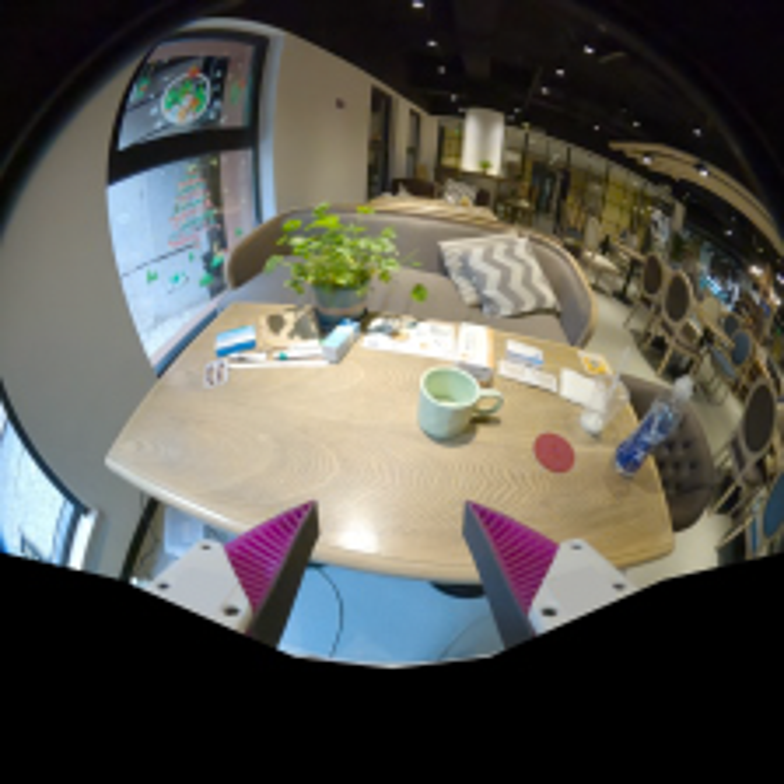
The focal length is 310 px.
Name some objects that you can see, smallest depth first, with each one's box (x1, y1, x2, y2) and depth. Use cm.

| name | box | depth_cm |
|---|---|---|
| red round coaster | [536, 434, 574, 472] | 50.3 |
| light green mug | [420, 368, 504, 441] | 56.0 |
| potted green plant | [266, 203, 402, 329] | 62.5 |
| white paper | [560, 368, 595, 406] | 64.7 |
| blue and white box | [322, 326, 360, 364] | 65.0 |
| blue and white box | [217, 326, 256, 357] | 65.0 |
| white paper | [497, 360, 556, 392] | 66.4 |
| gray sofa | [220, 206, 595, 346] | 73.6 |
| gray zigzag pillow | [466, 238, 560, 315] | 129.0 |

